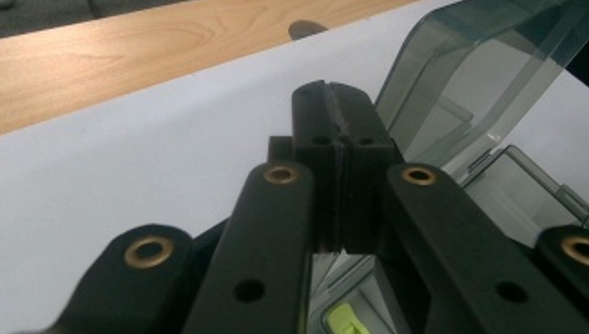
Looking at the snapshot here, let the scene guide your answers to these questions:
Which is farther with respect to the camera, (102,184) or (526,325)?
(102,184)

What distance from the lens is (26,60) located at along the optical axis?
0.891ft

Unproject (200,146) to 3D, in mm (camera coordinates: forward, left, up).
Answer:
(248, 59, 13)

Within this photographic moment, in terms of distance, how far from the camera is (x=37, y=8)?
114.1 centimetres

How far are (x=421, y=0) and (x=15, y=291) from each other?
0.458 meters

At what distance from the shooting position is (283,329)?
0.162 feet

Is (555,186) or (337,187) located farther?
(555,186)

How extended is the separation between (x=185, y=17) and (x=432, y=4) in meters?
0.285

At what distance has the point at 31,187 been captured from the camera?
0.204 metres

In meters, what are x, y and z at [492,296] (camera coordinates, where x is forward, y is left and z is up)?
(0.053, -0.026, -0.017)

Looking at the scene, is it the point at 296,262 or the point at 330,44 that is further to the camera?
the point at 330,44

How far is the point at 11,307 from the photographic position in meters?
0.174

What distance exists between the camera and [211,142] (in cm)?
25.2

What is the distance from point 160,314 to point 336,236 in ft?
0.161

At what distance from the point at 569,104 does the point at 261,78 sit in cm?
33.6

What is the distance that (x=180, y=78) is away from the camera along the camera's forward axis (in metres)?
0.274

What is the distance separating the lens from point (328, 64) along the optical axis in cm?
33.1
